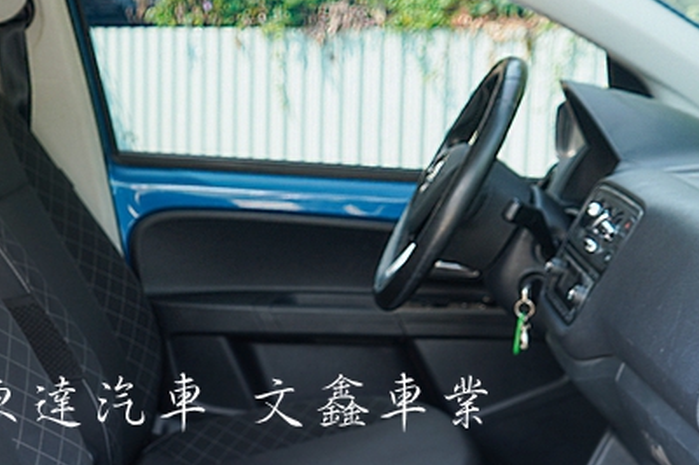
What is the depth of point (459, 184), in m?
1.81
